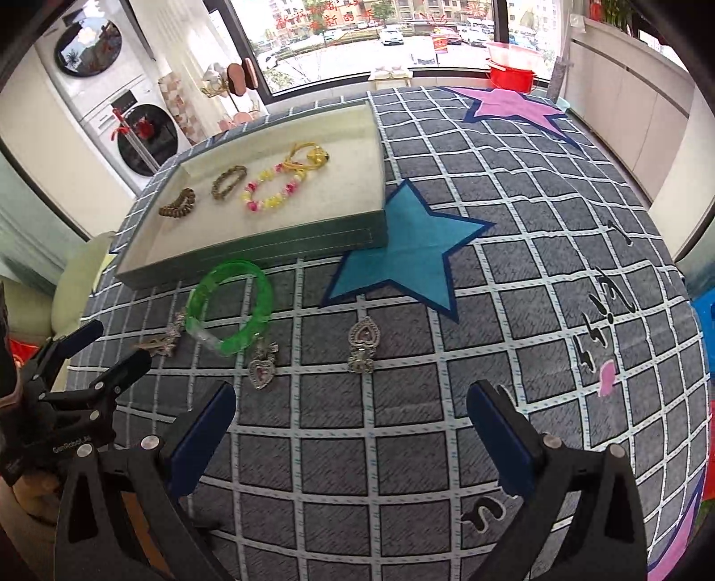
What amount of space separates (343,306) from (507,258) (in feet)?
0.390

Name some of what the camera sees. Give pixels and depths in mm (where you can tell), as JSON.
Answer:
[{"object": "yellow-pink bead bracelet", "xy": [272, 190]}, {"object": "shallow green tray", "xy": [267, 250], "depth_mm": 194}, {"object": "green bangle", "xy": [229, 309]}, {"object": "blue star", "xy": [411, 250], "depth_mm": 186}, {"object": "pink star", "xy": [509, 107], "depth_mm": 266}, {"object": "grey checked cloth", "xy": [402, 447], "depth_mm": 131}]

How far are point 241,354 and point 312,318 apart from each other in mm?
57

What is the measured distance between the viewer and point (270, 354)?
17.2 centimetres

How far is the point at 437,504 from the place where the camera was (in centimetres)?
11.1

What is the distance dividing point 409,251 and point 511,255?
0.244ft

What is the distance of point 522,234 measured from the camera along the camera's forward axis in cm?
17.2

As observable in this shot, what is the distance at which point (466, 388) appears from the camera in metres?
0.137

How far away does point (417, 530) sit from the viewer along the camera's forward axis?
0.106 m

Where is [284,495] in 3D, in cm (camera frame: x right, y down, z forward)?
(-3.8, 11.1, 12.9)

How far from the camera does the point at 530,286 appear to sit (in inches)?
6.04

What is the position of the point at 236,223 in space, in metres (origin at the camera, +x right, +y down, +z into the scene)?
(-0.110, -0.079, 0.241)

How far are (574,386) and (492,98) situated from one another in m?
0.407

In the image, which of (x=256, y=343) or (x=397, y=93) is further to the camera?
(x=397, y=93)

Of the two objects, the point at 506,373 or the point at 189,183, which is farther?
the point at 189,183

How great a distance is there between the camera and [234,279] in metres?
0.211

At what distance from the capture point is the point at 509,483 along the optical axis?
0.202 feet

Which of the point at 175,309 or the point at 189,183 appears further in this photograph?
the point at 189,183
